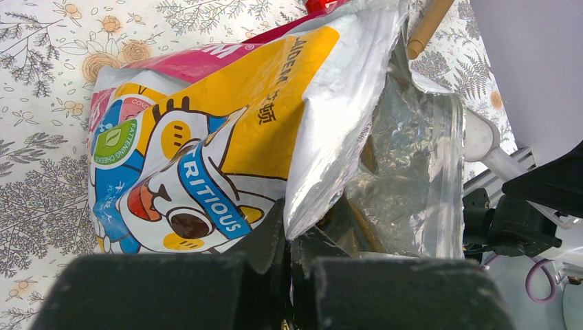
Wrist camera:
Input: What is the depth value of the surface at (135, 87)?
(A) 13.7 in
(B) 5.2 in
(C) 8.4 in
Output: (C)
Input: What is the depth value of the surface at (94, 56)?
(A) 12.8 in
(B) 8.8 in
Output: (A)
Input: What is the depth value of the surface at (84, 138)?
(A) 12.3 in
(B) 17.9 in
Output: (A)
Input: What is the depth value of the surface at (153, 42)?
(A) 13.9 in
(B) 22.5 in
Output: (A)
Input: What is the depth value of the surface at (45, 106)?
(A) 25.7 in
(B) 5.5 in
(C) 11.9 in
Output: (C)
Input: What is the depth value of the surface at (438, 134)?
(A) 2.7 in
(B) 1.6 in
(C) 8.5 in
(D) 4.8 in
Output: (C)
